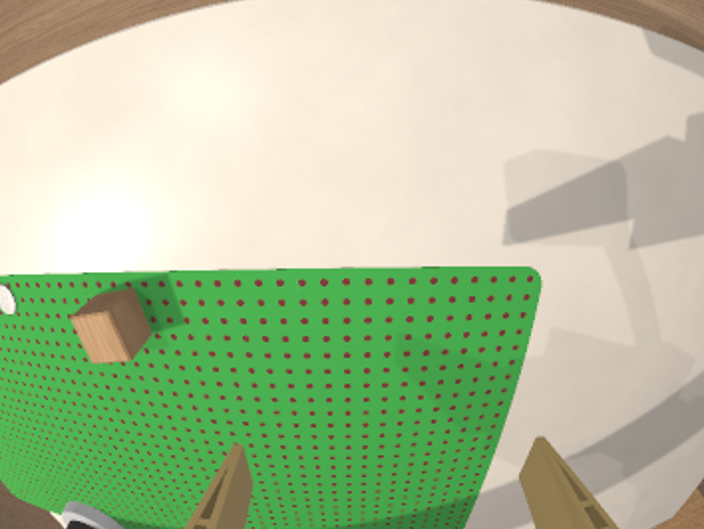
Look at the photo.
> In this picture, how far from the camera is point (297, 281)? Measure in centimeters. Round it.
~20 cm
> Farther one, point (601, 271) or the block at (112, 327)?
point (601, 271)
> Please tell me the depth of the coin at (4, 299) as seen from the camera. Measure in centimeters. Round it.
~19 cm
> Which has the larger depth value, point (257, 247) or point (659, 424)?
point (659, 424)
